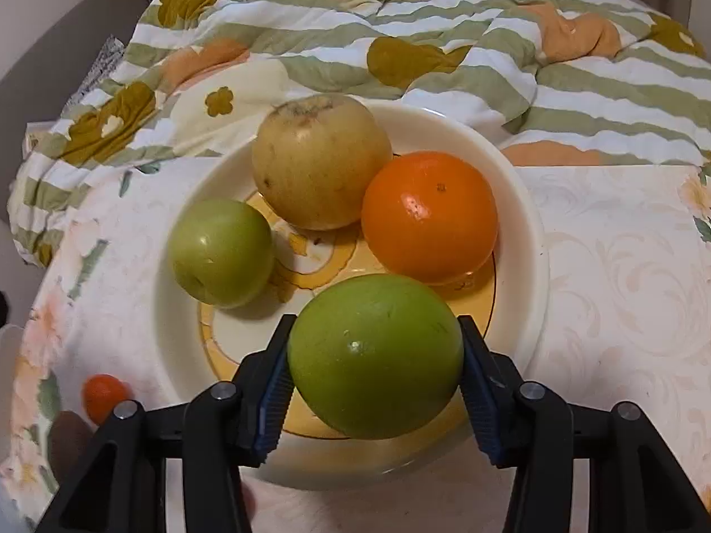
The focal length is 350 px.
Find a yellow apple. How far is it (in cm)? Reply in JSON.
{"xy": [321, 160], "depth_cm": 14.4}
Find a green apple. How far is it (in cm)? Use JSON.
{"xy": [375, 357], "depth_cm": 8.1}
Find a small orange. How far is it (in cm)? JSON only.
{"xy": [104, 396], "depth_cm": 14.3}
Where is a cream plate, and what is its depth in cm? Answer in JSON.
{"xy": [535, 247], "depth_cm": 13.0}
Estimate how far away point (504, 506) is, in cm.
10.8
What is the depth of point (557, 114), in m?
0.449
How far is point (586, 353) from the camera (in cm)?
13.3
